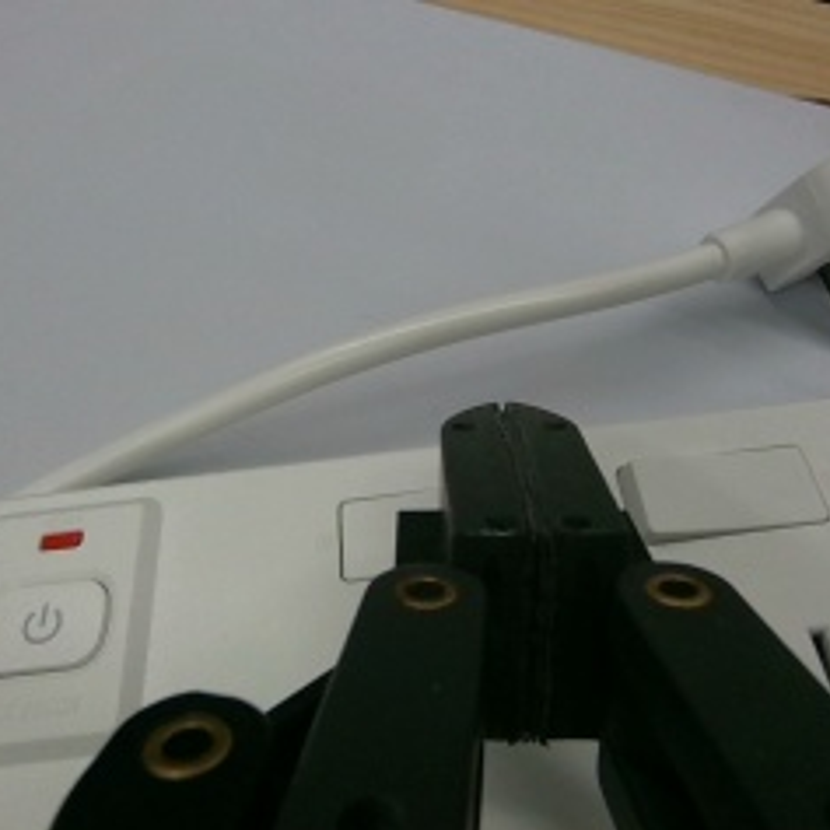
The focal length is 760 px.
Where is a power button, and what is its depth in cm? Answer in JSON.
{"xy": [47, 618], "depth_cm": 11.1}
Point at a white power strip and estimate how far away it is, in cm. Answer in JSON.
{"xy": [141, 593], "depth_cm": 11.4}
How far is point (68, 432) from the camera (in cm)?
16.6
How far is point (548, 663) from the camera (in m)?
0.08
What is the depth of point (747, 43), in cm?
26.5
